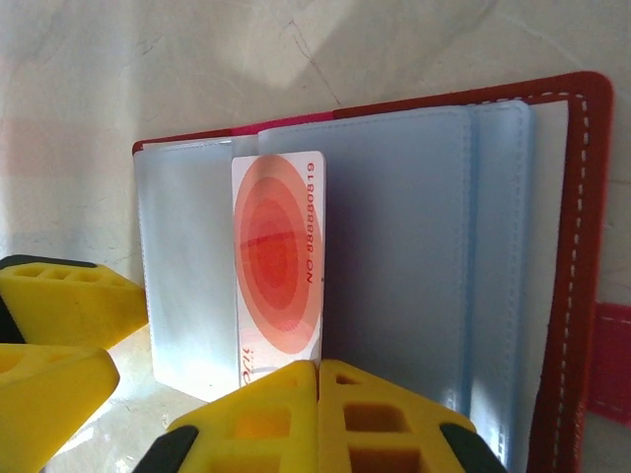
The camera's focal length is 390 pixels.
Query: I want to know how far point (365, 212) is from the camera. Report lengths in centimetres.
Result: 9.1 centimetres.
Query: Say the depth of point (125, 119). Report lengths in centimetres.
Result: 17.8 centimetres.
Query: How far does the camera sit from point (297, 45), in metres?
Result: 0.112 metres.
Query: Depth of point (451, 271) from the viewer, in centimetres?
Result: 8.0 centimetres.
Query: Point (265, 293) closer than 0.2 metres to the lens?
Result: Yep.
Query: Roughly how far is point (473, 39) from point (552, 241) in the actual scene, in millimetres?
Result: 46 millimetres.
